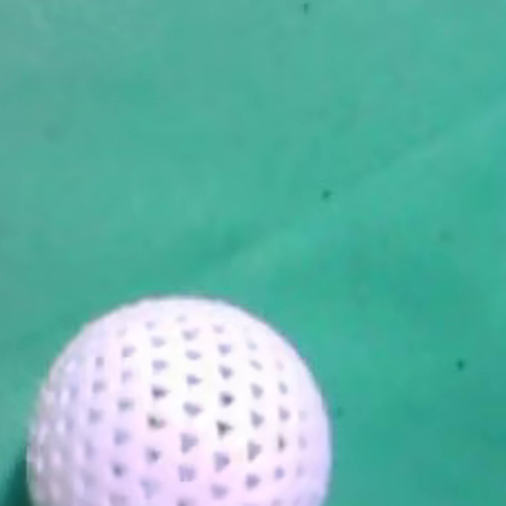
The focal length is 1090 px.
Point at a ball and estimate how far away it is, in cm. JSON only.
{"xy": [180, 453], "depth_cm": 12.8}
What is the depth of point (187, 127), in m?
0.169
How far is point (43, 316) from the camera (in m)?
0.169
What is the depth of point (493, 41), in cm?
17.1
